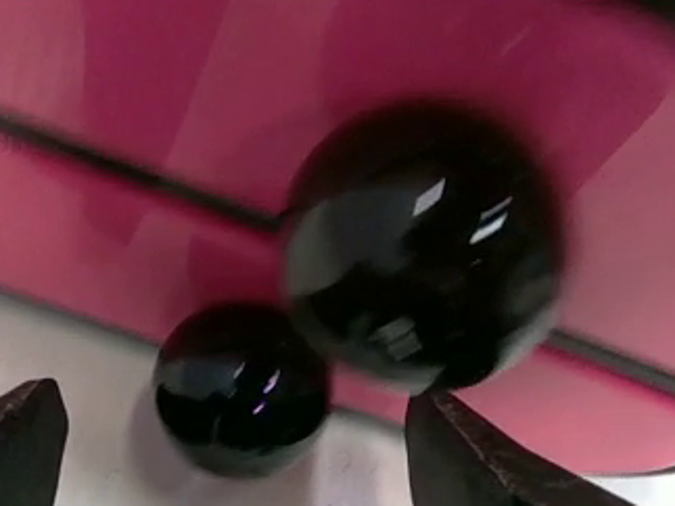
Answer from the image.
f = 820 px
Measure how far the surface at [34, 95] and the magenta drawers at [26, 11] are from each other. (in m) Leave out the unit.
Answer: 0.014
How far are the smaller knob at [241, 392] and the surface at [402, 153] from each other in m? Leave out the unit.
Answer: 0.056
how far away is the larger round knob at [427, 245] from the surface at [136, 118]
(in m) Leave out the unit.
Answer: 0.039
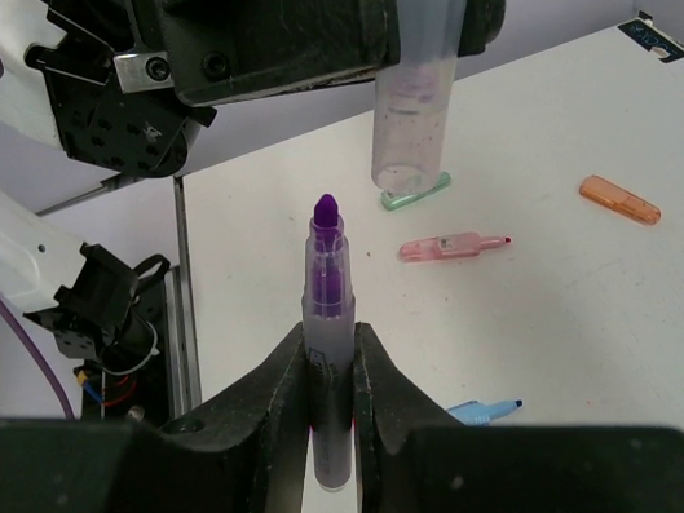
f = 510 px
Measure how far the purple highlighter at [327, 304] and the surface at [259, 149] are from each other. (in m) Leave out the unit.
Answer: 0.661
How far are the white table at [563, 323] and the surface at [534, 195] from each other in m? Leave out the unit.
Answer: 0.167
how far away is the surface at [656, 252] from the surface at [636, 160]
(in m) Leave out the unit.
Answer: 0.132
